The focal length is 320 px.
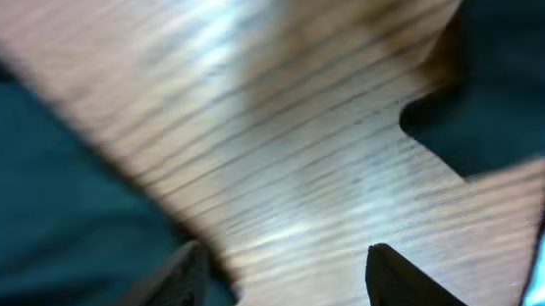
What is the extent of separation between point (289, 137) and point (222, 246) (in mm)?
80

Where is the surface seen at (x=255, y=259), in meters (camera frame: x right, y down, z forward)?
(-0.010, 0.062, 0.189)

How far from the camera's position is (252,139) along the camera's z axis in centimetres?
14.8

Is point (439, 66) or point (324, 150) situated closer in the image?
point (439, 66)

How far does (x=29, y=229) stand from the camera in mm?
183

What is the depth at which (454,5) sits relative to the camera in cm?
11.5

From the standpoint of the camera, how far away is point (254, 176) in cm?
15.9

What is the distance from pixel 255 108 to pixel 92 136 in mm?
78

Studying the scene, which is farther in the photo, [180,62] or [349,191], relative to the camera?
[349,191]

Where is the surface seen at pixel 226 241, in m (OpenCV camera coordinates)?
(-0.026, 0.050, 0.182)

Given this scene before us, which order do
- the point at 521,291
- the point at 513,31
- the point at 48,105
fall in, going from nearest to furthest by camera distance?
the point at 513,31
the point at 48,105
the point at 521,291

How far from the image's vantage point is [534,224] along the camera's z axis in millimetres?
168

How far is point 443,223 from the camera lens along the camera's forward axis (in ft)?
0.556

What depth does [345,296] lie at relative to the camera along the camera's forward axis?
0.204 meters

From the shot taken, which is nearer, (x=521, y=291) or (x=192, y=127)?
(x=192, y=127)

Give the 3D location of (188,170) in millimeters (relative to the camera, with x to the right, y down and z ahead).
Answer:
(-41, 8, 158)

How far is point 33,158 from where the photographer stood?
6.24 inches

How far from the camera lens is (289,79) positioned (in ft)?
0.436

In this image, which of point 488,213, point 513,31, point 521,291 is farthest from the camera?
point 521,291

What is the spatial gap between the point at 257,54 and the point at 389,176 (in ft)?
0.283

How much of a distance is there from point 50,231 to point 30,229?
0.034 ft

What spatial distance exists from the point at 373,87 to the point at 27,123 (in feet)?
0.512

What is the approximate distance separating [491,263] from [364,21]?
0.535 ft
